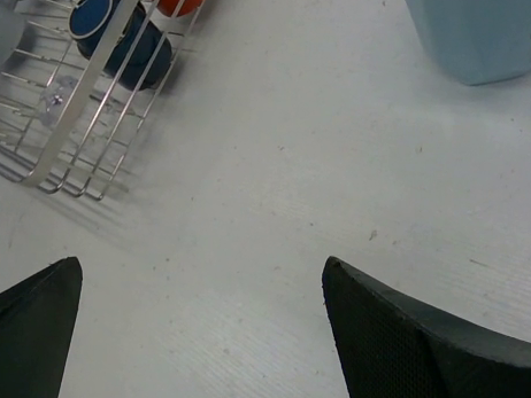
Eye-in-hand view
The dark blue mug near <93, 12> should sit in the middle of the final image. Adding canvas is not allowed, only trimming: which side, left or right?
Right.
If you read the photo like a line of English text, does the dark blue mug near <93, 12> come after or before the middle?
Before.
